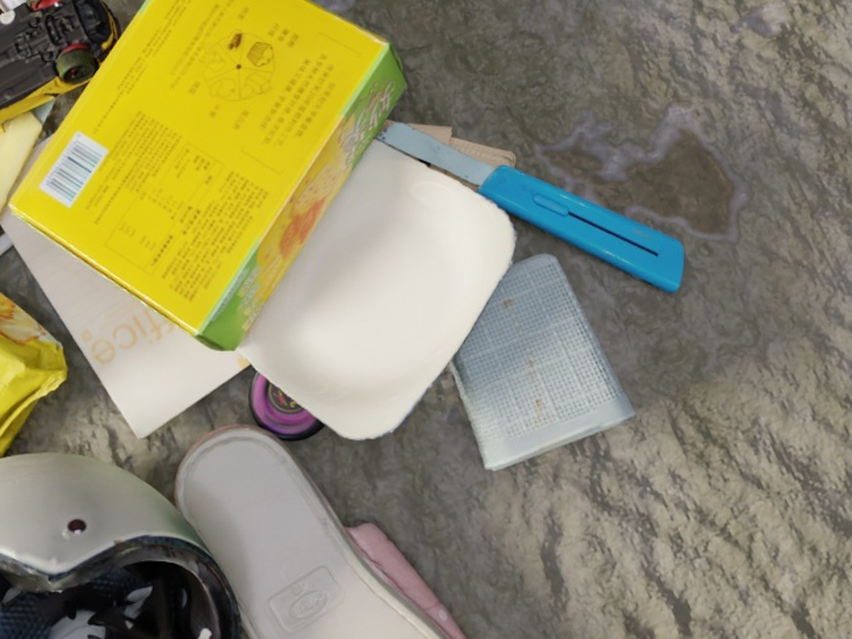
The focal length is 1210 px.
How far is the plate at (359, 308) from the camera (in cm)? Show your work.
Edges: (458, 180), (305, 409)
Real size across the view ≈ 16.8 cm
Size in pixels = √((458 − 305)² + (409 − 180)²) = 275 px
Distance from the camera = focal length × real size / size in pixels = 1210 × 16.8 / 275 = 73.9 cm
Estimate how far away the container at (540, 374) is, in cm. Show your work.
Edges: (512, 265), (577, 440)
Real size across the view ≈ 11.7 cm
Size in pixels = √((577 − 512)² + (440 − 265)²) = 187 px
Distance from the camera = focal length × real size / size in pixels = 1210 × 11.7 / 187 = 75.7 cm
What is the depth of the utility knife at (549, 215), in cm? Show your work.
Edges: (389, 124), (683, 271)
Real size across the view ≈ 21.4 cm
Size in pixels = √((683 − 389)² + (271 − 124)²) = 329 px
Distance from the camera = focal length × real size / size in pixels = 1210 × 21.4 / 329 = 78.7 cm
